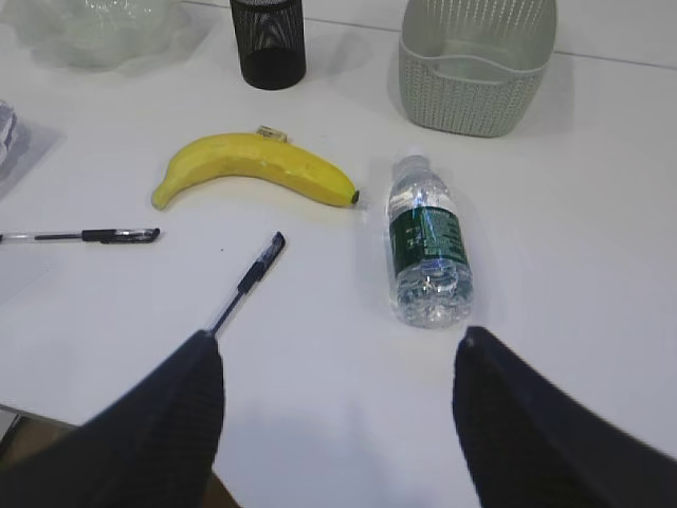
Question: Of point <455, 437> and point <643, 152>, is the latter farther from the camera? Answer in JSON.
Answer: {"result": true}

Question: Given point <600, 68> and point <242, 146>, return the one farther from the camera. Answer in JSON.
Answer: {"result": "point <600, 68>"}

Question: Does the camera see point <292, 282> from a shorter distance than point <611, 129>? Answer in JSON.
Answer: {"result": true}

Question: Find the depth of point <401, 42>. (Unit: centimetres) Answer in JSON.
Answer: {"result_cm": 51.7}

